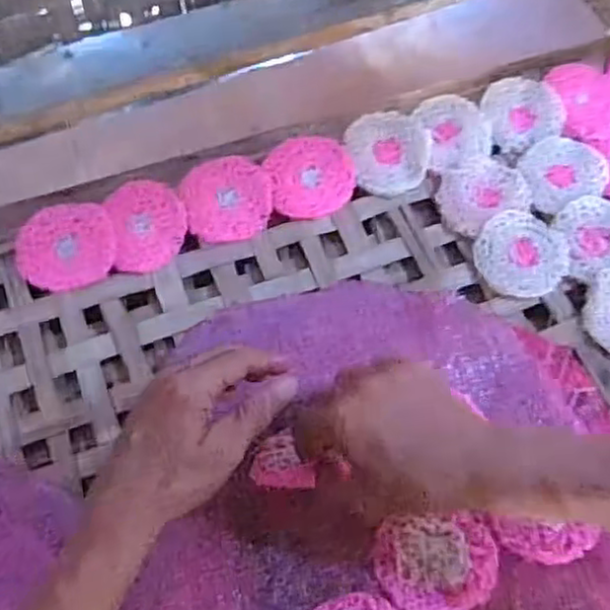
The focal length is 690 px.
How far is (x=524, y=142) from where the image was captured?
24.42 inches

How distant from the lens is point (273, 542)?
45.4 cm

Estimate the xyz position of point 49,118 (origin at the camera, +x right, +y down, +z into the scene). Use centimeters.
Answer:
(-28.6, -20.9, 79.7)

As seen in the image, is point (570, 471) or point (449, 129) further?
point (449, 129)

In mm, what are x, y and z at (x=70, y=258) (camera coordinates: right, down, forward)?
(-191, -38, 574)

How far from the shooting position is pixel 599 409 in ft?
1.684

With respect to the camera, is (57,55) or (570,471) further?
(57,55)

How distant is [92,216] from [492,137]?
35.8cm

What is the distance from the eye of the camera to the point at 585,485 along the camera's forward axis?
1.163ft

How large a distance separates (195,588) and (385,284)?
27.8 cm

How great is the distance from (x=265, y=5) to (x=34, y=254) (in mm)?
473

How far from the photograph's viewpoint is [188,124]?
0.689m

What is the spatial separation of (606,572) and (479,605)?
0.092 metres

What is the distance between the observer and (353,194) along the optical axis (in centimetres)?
60.6

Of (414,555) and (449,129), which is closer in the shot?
(414,555)

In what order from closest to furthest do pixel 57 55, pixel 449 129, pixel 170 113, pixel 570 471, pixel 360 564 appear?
pixel 570 471 < pixel 360 564 < pixel 449 129 < pixel 170 113 < pixel 57 55

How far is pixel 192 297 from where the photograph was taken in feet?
1.873

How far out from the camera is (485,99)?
2.087ft

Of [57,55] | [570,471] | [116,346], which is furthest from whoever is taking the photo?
[57,55]

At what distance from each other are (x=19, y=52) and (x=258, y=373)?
1.952ft

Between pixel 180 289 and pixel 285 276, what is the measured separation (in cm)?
8.8

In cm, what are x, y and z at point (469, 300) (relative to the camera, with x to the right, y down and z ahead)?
(13.6, -0.4, 56.2)

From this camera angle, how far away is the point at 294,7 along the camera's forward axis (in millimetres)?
867
